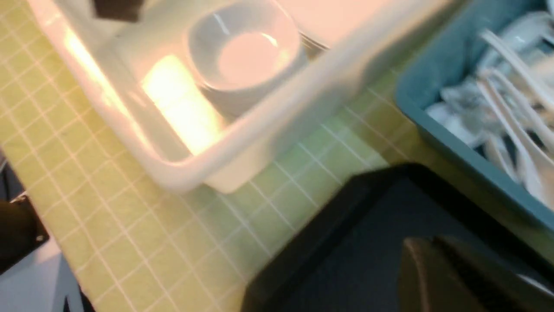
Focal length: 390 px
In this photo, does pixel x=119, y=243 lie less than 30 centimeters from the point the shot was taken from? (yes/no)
no

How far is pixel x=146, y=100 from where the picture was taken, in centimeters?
54.3 centimeters

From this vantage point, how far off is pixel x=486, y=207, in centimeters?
42.6 centimeters

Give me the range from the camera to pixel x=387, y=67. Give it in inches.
19.7 inches

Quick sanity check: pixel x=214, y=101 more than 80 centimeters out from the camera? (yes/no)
no

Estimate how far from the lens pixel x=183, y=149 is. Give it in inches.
19.6 inches

